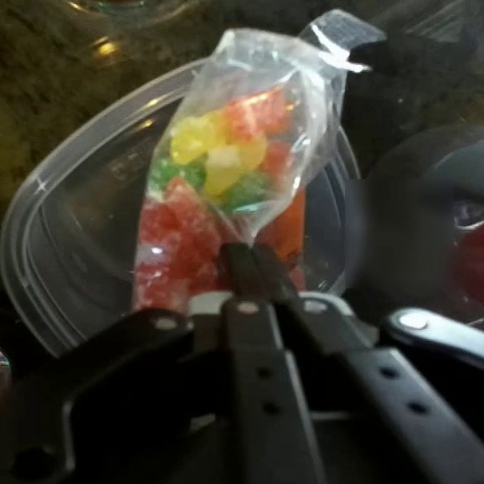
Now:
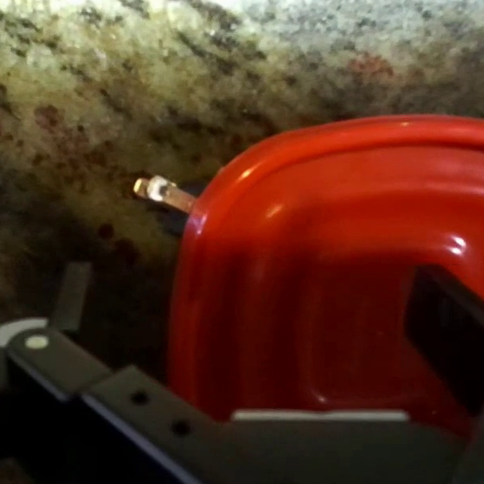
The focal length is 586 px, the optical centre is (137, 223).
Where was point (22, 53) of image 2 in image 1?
out of view
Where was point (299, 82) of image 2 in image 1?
out of view
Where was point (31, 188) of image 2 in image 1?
out of view
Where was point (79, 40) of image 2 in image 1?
out of view
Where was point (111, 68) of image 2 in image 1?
out of view
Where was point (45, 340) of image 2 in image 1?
on the gripper
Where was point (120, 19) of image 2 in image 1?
out of view
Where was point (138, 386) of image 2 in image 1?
on the gripper
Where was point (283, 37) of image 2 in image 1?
out of view
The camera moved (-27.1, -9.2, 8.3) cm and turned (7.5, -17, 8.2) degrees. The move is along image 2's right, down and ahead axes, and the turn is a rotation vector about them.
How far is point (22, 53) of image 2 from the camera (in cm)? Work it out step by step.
Same point in image 1: out of view, so can't triangulate
Depth ≈ 20.1 cm
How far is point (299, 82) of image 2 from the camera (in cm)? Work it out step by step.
Same point in image 1: out of view, so can't triangulate
Depth ≈ 20.5 cm
